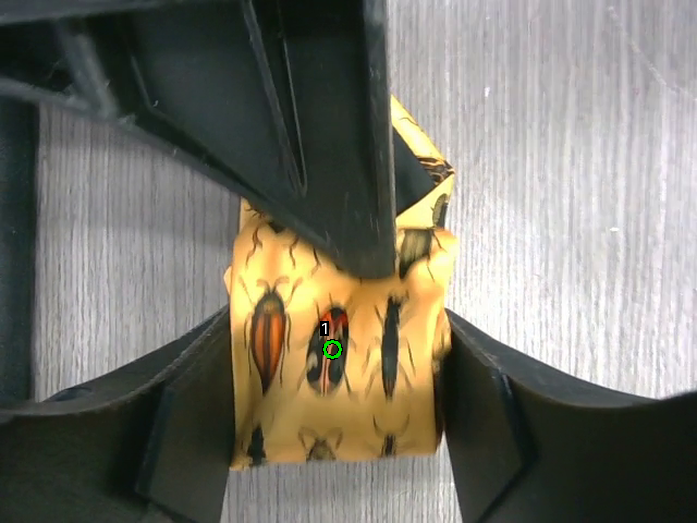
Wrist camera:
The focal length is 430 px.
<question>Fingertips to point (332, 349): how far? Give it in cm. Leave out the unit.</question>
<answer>3.6</answer>
